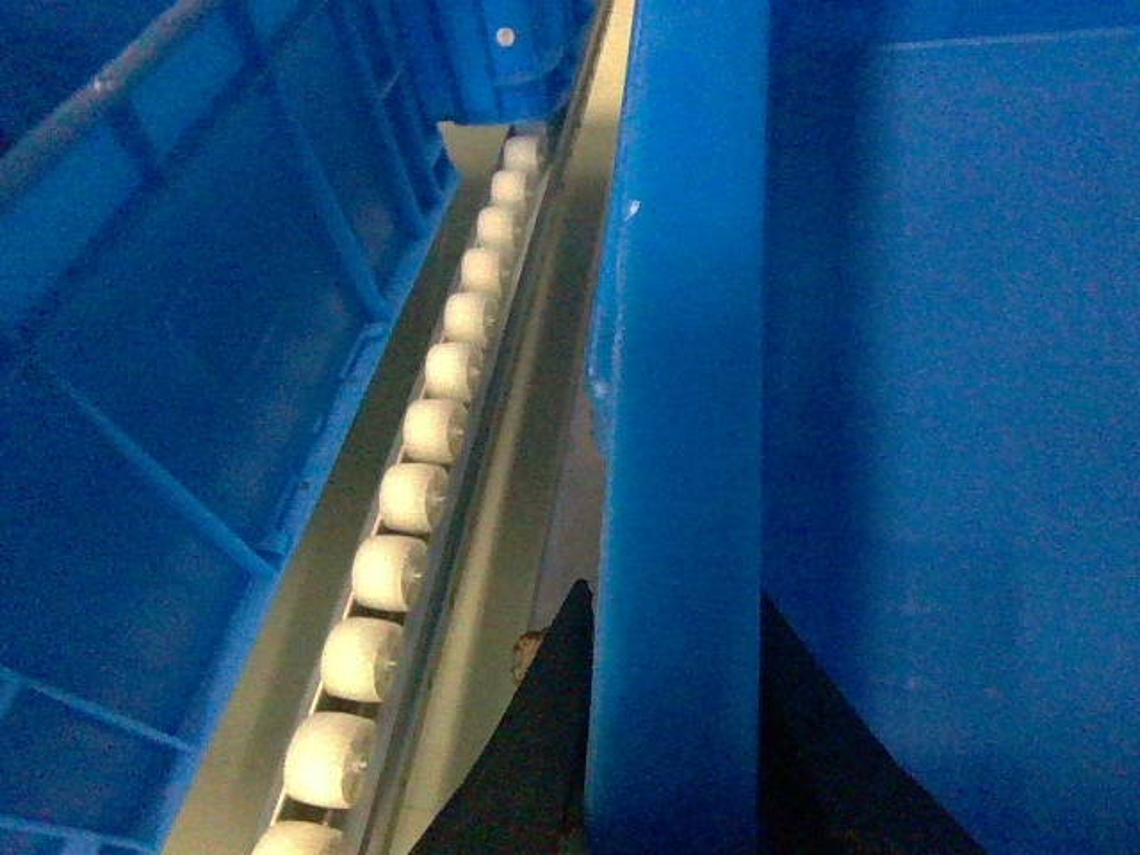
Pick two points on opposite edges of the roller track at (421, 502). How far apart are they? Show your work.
True span ≈ 4.0 cm
Endpoints: (379, 488), (461, 516)
Span in the image = √((461 − 379)² + (516 − 488)²) = 87 px
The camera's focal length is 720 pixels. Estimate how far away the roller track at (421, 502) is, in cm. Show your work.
Depth = focal length × true span / span in the image = 720 × 4.0 / 87 = 33.1 cm
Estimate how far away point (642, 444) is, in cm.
6.7
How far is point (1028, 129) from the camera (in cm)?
26.0
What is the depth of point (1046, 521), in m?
0.21
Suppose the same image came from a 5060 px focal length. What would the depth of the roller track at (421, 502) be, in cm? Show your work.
Depth = focal length × true span / span in the image = 5060 × 4.0 / 87 = 232.6 cm
